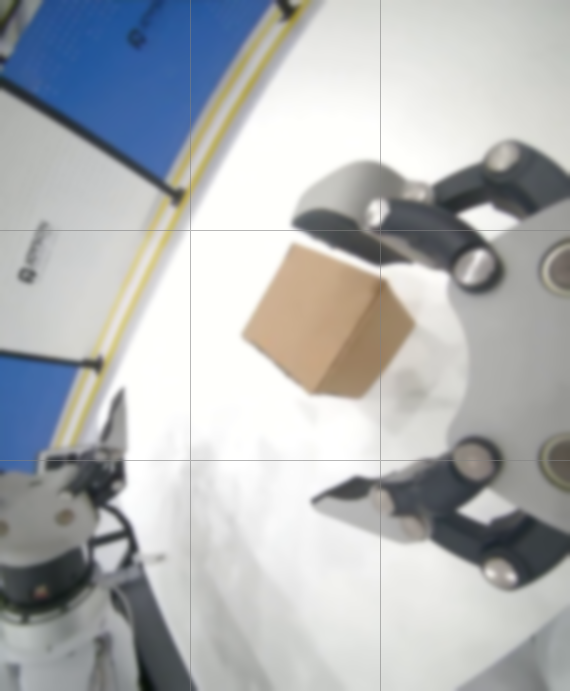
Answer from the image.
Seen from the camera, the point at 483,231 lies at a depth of 19.6 cm.
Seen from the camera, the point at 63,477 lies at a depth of 18.7 cm.
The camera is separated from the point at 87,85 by 119.6 cm.
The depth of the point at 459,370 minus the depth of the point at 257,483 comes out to -8.8 cm.
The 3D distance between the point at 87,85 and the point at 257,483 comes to 207.0 cm.
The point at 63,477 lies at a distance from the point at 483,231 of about 37.5 cm.
